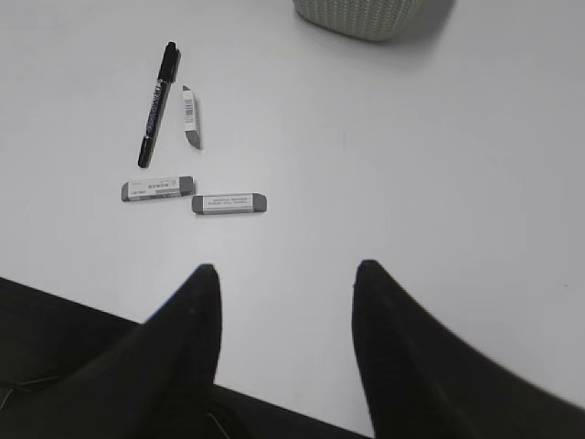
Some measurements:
the black pen offset from fingertips ... 114 millimeters left, 7 millimeters up, 362 millimeters forward
